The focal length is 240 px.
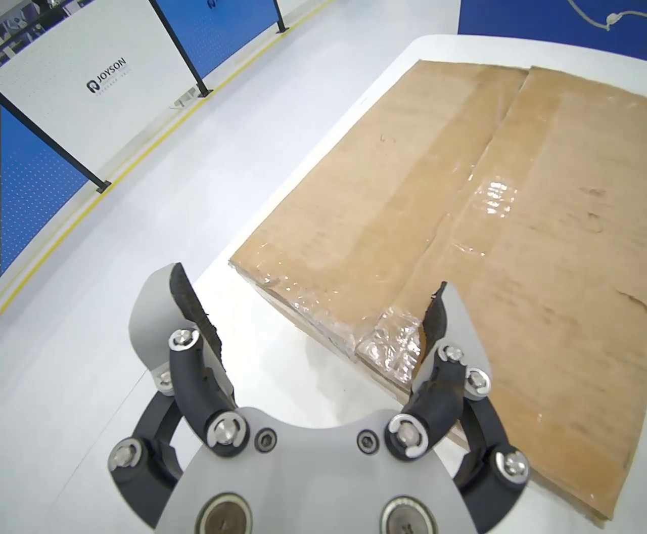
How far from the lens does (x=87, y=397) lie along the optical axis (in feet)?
3.740

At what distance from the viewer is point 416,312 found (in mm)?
115

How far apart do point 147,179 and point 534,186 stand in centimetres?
247.2

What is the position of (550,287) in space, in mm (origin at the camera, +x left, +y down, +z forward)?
(-109, 7, 106)

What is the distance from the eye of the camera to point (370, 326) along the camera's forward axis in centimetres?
11.6

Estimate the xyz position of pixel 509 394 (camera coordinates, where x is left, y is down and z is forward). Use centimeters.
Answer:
(-7.8, 4.9, 9.1)

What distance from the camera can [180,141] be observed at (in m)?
2.100

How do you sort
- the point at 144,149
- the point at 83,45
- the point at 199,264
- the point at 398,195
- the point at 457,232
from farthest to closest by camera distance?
the point at 144,149
the point at 83,45
the point at 199,264
the point at 398,195
the point at 457,232

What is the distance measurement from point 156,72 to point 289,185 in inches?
105.26

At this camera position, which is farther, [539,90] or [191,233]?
[191,233]

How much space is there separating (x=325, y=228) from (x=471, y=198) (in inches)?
3.45

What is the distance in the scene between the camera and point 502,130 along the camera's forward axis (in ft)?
0.526

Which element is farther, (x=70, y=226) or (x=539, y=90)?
(x=70, y=226)

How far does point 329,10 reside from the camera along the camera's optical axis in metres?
2.855

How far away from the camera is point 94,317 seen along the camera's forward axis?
4.523 feet

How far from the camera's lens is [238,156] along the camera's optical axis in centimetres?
175.3

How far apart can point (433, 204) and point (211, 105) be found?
2.891 m

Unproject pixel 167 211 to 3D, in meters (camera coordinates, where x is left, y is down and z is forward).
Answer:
(1.030, -0.426, 1.666)

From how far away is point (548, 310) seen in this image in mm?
101

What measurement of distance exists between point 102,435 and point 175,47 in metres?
3.036

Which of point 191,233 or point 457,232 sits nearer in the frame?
point 457,232

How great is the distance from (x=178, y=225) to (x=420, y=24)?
111.57 inches

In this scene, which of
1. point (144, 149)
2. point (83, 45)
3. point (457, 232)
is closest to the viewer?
point (457, 232)
